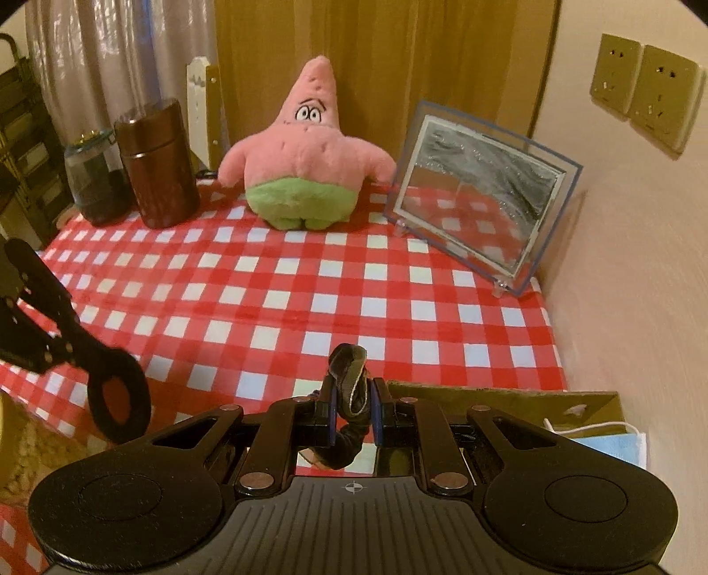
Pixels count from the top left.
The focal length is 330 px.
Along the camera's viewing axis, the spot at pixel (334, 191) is 392 millimetres out.
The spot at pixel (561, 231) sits 348 millimetres from the camera.
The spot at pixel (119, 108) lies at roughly 1124 millimetres from the camera.
